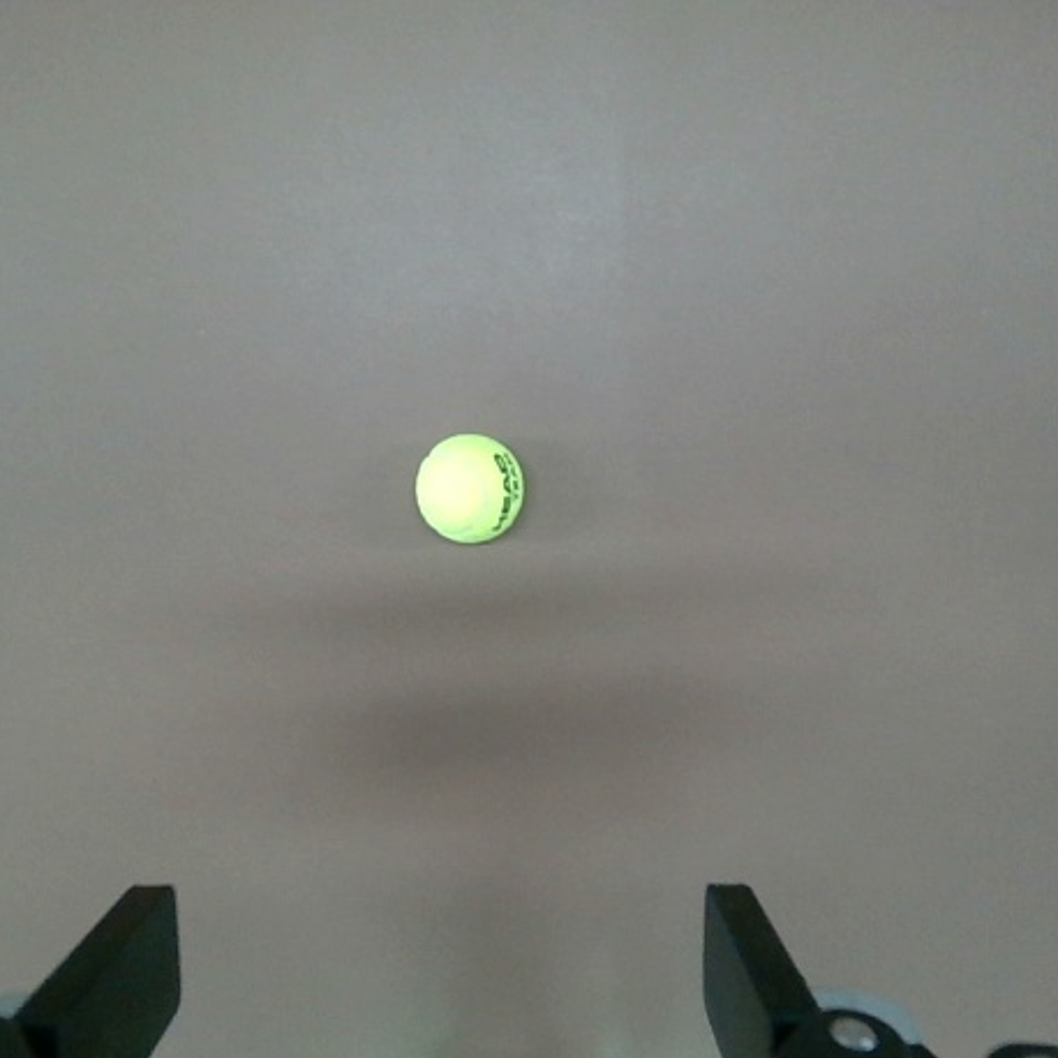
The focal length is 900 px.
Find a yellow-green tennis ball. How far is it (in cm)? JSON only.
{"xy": [472, 483], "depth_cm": 52.9}
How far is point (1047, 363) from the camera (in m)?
0.555
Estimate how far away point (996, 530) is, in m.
0.577
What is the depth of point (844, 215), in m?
0.541
